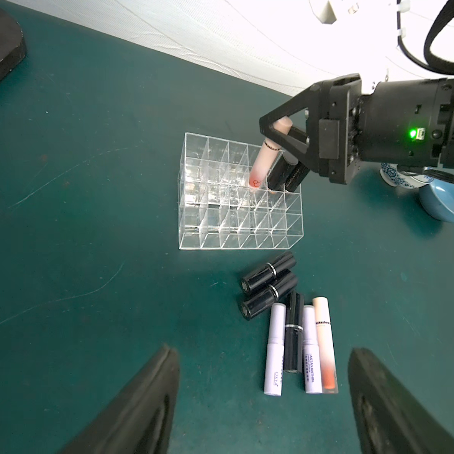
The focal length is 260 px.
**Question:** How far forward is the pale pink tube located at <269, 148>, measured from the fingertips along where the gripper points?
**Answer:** That'd be 19.3 centimeters.

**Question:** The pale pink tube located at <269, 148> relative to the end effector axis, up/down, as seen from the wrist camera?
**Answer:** You need 3.0 centimeters up.

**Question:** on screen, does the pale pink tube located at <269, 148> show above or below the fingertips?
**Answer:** The pale pink tube located at <269, 148> appears above the fingertips in the photo.

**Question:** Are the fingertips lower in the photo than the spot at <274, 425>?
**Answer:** No.

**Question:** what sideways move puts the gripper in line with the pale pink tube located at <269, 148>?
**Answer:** Roughly 0.6 centimeters to the right.

